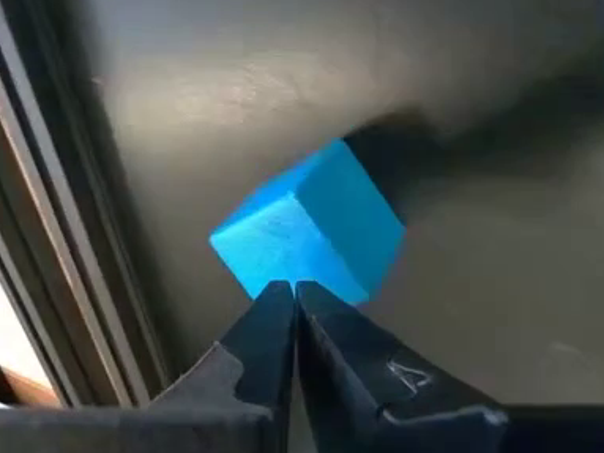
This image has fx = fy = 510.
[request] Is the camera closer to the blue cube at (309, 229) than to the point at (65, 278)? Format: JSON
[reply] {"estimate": true}
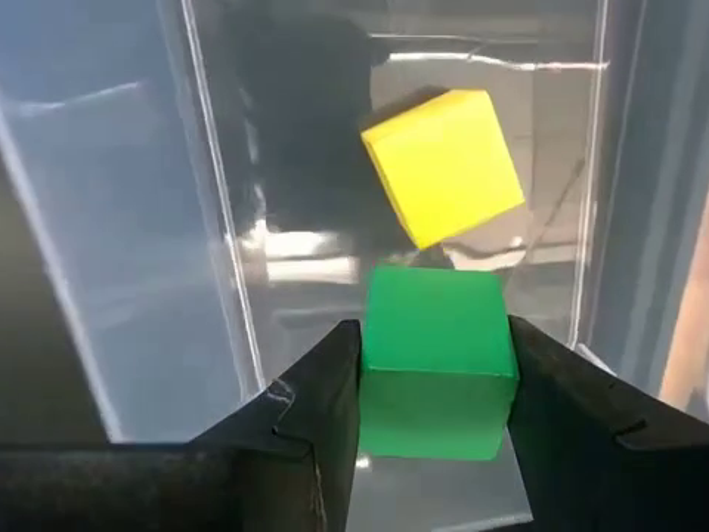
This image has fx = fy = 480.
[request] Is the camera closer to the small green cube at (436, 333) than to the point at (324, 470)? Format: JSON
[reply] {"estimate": false}
